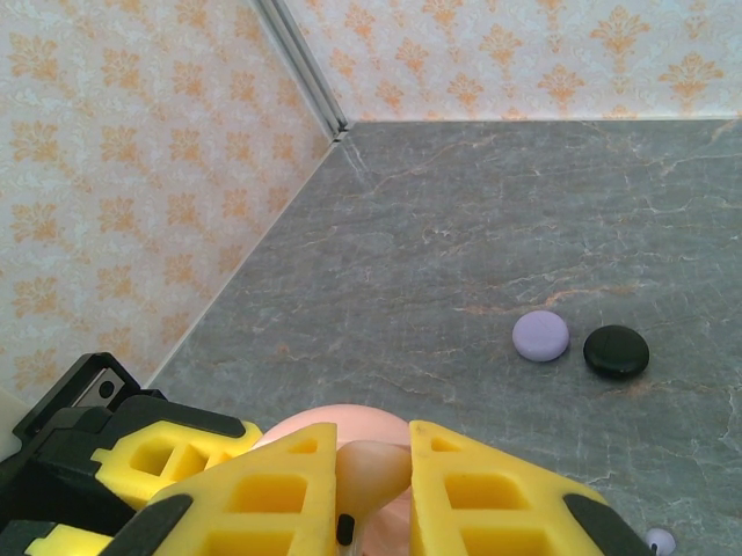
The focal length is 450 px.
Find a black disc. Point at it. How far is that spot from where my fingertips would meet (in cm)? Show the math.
Where the fingertips would meet: at (377, 444), depth: about 9.3 cm
Black disc: at (617, 352), depth: about 37.3 cm
Forward = object depth - fingertip depth = 37.3 - 9.3 = 28.0 cm
Right of the fingertips: about 20.0 cm
Down from the fingertips: about 3.0 cm
Distance = sqrt(forward^2 + right^2 + down^2) = sqrt(28.0^2 + 20.0^2 + 3.0^2) = 34.5 cm
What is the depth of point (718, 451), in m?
0.322
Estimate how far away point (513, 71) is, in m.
0.613
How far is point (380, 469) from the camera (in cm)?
8.6
